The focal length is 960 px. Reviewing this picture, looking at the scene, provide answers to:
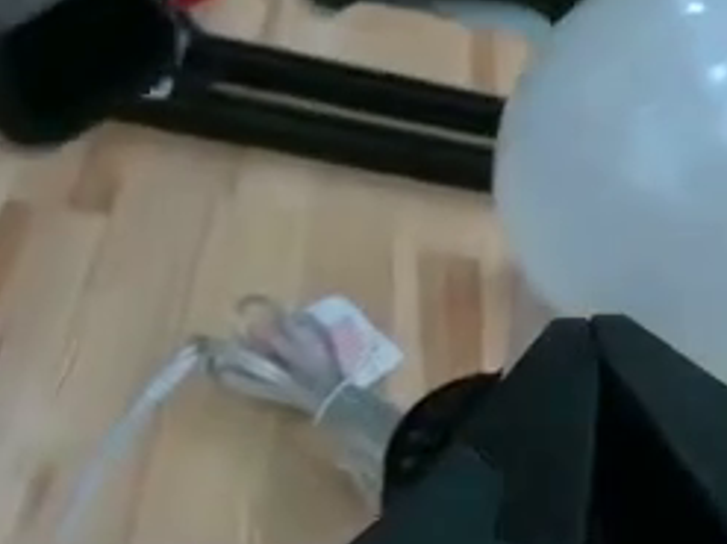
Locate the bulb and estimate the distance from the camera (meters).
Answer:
(719, 172), 0.121 meters

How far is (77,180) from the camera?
493mm

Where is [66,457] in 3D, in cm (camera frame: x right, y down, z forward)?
(-10.9, 6.9, 38.8)

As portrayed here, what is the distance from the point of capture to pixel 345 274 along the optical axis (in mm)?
484

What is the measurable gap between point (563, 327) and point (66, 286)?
14.84 inches

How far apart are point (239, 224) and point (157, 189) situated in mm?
45

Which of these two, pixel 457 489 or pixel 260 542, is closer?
pixel 457 489

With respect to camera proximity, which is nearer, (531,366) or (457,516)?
(457,516)

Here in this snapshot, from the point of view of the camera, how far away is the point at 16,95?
6.48 inches

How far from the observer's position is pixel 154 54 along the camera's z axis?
0.18 m

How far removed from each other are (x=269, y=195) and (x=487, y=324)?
0.13 m

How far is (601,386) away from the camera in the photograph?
0.09 meters

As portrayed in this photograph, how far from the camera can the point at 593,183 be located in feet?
0.43

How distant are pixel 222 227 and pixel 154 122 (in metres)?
0.08

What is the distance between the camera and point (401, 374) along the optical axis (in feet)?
1.47

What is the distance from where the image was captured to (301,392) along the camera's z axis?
0.42 metres

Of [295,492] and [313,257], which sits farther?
[313,257]

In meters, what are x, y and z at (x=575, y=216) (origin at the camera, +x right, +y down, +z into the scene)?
(0.031, -0.008, 0.136)
